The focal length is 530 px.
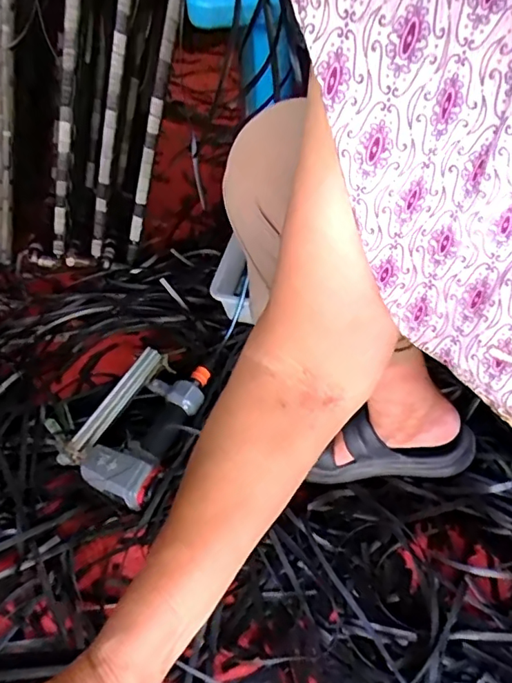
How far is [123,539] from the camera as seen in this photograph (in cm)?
70.1

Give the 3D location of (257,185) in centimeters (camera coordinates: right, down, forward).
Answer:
(0.1, -13.4, 45.6)

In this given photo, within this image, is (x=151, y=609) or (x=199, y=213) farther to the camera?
(x=199, y=213)

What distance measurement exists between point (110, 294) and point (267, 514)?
0.727 m

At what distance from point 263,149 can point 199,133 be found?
52.29 inches

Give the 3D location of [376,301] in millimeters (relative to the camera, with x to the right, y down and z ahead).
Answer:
(71, -24, 314)

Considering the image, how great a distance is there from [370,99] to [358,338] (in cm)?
14.5

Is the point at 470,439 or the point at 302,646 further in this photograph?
the point at 470,439

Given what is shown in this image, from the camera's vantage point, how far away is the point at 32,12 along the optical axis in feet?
2.513

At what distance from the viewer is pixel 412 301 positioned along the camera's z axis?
293 mm

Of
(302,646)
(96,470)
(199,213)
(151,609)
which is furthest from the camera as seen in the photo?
(199,213)

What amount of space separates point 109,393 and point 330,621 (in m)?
0.440

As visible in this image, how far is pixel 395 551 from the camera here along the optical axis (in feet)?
2.220

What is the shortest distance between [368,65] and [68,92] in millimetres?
752

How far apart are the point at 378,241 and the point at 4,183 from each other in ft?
2.831

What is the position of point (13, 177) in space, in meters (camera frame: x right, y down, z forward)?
(-0.426, -0.288, 0.933)

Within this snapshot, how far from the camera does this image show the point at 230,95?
5.755ft

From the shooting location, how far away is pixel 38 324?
95.6cm

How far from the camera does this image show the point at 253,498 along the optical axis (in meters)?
0.348

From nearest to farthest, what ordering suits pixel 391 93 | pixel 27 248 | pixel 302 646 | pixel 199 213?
pixel 391 93, pixel 302 646, pixel 27 248, pixel 199 213

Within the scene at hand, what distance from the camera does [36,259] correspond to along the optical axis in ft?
3.472

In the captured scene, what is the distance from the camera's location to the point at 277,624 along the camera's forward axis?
64.0 cm

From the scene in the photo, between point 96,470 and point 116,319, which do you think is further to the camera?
point 116,319
